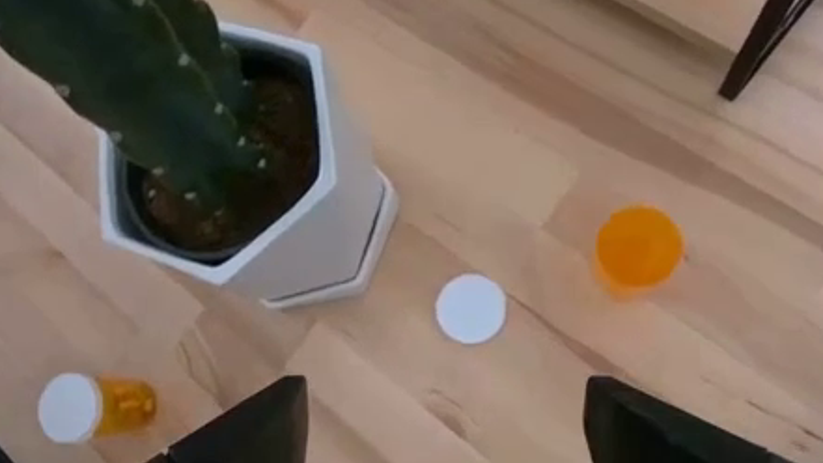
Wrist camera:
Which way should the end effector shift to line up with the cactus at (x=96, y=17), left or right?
left
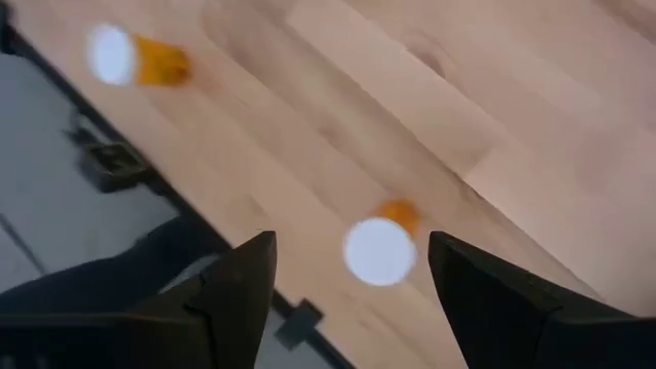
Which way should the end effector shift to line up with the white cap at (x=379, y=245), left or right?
right
